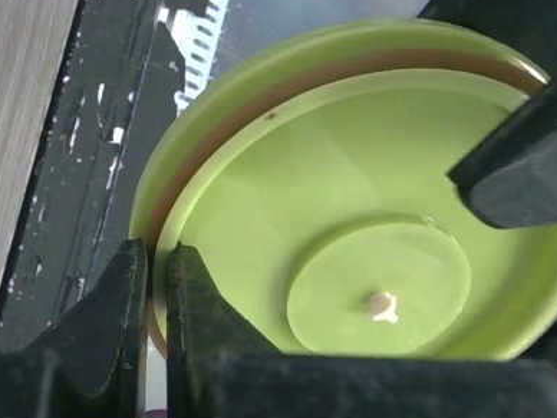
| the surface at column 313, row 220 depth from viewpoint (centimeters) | 15 |
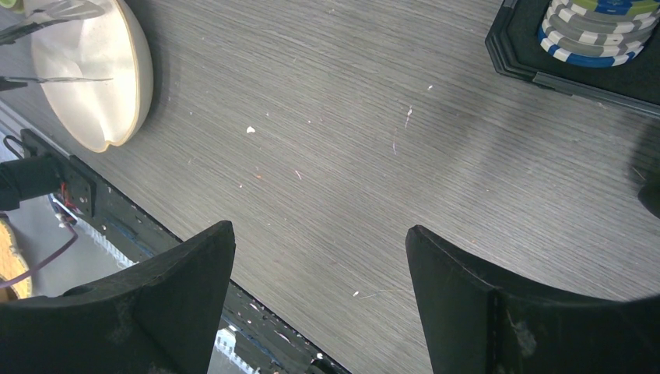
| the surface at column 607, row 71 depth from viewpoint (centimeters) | 14 |
